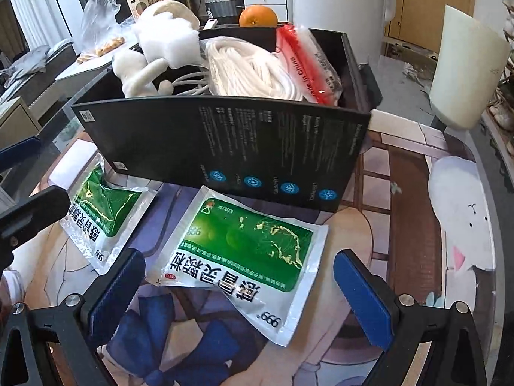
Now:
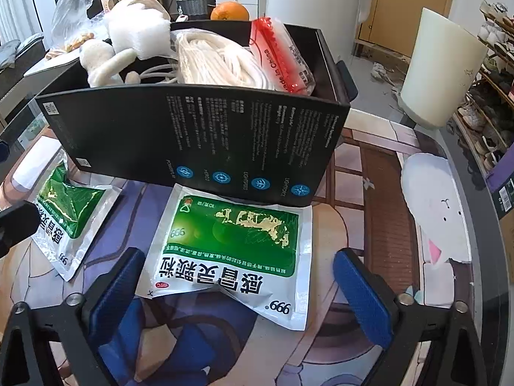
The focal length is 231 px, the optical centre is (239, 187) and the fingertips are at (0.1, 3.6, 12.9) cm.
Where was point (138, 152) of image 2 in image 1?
[172, 157]
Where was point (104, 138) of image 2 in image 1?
[140, 145]
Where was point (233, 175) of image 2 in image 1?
[264, 179]
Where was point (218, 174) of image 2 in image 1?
[250, 178]
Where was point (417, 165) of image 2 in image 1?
[445, 169]
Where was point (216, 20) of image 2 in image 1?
[244, 27]
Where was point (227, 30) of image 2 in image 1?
[254, 37]
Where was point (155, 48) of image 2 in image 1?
[186, 57]
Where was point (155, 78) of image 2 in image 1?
[188, 85]
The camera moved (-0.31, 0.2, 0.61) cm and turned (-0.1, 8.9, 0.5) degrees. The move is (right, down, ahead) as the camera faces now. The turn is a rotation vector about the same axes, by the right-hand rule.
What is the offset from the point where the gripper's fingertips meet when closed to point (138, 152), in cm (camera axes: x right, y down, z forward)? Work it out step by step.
Match in image 1: (172, 157)
Lens distortion: small
Corrected for the turn = (172, 157) rotated by (0.1, -8.9, -0.5) degrees = (131, 156)
Disparity in x = 131 - 138 = -7 px, too small to triangulate
Depth: about 12.0 cm
Right of the camera: about -5.7 cm
Down from the camera: about -2.0 cm
From the fingertips = (right, down, depth) - fingertips = (-5.7, -2.0, 12.0) - (0.1, 3.6, 12.9) = (-5.8, -5.6, -0.9) cm
Would closing now pinch that exact spot? no
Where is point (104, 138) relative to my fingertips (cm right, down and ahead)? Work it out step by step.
Match in image 1: (140, 145)
Lens distortion: too large to triangulate
Depth: about 11.4 cm
Right of the camera: about -7.8 cm
Down from the camera: about -2.8 cm
From the fingertips = (right, down, depth) - fingertips = (-7.8, -2.8, 11.4) - (0.1, 3.6, 12.9) = (-7.9, -6.4, -1.5) cm
Would closing now pinch that exact spot? no
